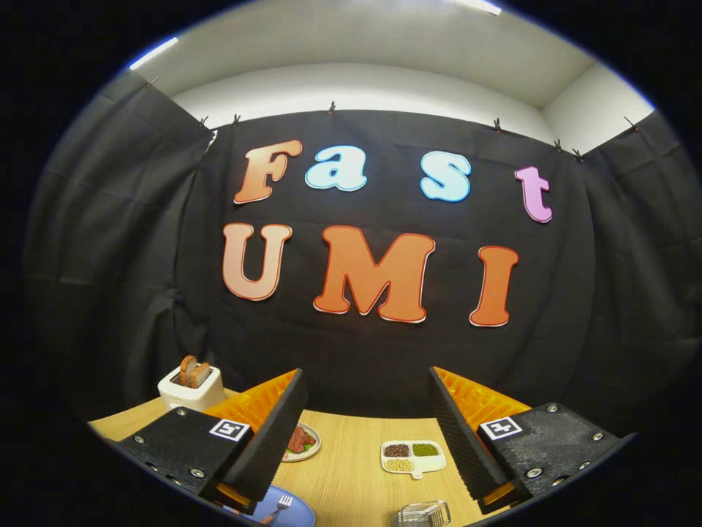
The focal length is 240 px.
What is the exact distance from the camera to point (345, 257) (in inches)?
28.96

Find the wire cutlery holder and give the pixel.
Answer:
(422, 514)

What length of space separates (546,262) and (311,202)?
2.788ft

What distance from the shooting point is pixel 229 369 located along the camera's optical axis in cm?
79.6

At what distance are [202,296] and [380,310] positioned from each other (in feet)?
2.308

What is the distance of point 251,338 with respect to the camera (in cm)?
77.8

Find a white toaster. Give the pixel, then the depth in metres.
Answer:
[191, 386], 0.390 metres

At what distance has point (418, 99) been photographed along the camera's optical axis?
0.804 meters

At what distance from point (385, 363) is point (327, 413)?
0.883ft

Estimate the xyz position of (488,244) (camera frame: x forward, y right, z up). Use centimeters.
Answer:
(67.2, 43.3, 7.3)

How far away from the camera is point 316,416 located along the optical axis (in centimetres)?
58.2

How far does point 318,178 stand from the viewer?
77.8 centimetres

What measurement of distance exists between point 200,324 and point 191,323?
49mm

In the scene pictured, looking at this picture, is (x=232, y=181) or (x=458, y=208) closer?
(x=458, y=208)

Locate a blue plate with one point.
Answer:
(293, 513)

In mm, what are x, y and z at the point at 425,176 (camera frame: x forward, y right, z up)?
(723, 241, 334)

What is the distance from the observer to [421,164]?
728 mm

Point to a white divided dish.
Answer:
[413,456]

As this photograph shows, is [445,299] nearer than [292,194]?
Yes

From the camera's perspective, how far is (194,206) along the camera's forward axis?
836 mm
